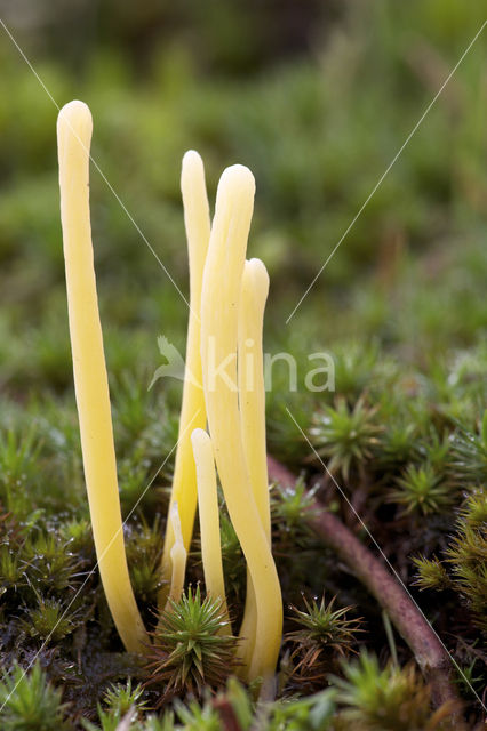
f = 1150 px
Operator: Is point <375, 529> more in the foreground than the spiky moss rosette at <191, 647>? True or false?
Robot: false
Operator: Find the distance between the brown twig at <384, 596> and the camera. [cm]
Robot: about 12.6 centimeters
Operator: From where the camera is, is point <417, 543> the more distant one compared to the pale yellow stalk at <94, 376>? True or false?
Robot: true
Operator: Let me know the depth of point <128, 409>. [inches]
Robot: about 6.1 inches
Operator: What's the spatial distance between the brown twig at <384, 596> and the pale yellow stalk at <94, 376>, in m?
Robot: about 0.041 meters
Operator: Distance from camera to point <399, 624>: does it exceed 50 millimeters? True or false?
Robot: true
